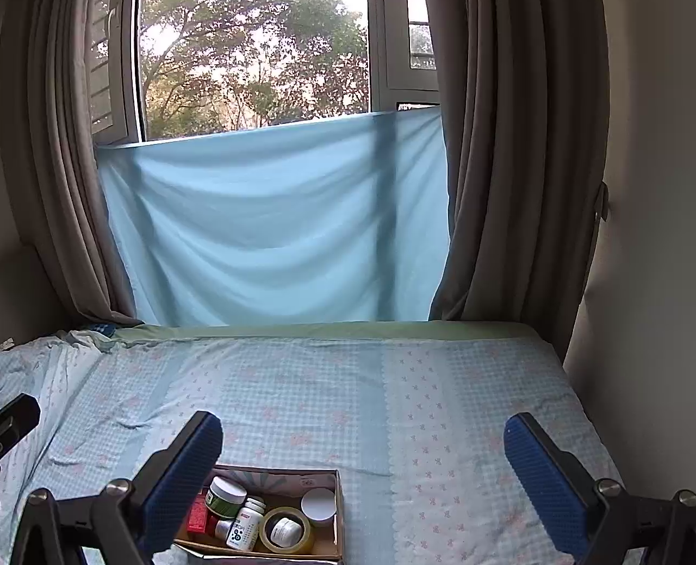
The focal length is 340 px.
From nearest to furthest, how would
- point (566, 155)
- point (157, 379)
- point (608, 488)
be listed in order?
point (608, 488)
point (566, 155)
point (157, 379)

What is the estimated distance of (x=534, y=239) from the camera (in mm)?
864

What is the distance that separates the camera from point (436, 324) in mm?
992

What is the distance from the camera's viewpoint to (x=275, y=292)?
4.084 feet

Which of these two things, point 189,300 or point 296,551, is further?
point 189,300

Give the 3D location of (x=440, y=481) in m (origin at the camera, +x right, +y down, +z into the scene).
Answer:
(0.184, 0.391, 0.559)

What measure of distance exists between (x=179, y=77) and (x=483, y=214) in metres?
1.115

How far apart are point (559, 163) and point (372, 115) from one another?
0.570m

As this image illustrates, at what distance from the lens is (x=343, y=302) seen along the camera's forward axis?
1.254 m

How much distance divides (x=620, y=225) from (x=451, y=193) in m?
0.510

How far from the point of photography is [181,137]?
1.018 meters

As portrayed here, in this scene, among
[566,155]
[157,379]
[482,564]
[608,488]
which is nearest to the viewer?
[608,488]

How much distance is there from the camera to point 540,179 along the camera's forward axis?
77.4 centimetres

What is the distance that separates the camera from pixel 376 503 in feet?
1.744

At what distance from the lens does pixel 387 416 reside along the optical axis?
717 mm

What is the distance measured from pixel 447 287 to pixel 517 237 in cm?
27.1

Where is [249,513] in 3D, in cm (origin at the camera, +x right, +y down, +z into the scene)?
(-18.1, 40.4, 46.9)

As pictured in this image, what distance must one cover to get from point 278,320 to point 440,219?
72.3 centimetres

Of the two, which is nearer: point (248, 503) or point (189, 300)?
point (248, 503)

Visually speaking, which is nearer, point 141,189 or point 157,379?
point 157,379

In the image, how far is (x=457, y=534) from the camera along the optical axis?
0.453 meters

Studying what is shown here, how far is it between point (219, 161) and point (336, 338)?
2.318 ft

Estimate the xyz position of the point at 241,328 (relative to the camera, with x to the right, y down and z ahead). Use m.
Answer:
(-0.345, 0.145, 1.035)
